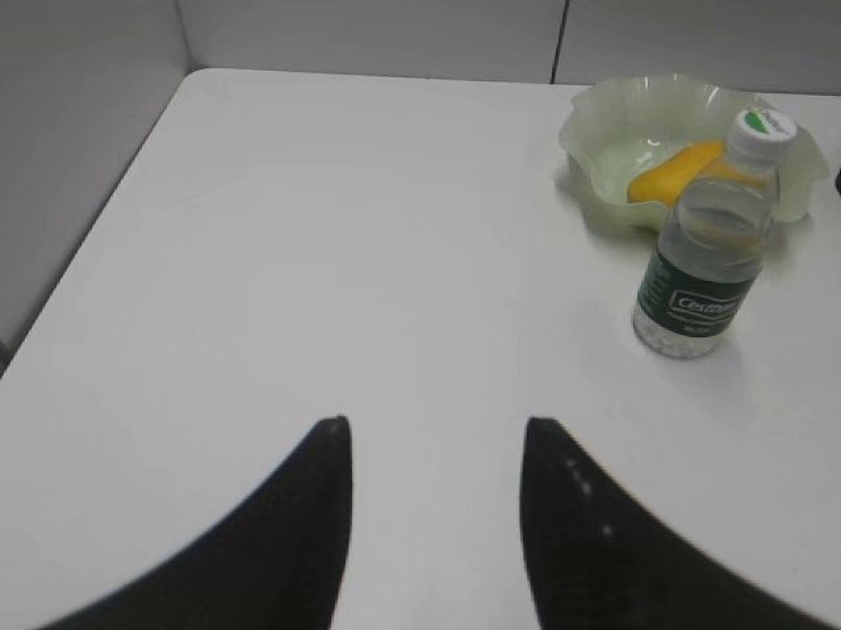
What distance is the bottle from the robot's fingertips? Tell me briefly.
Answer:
The separation between the fingertips and the bottle measures 31.7 cm.
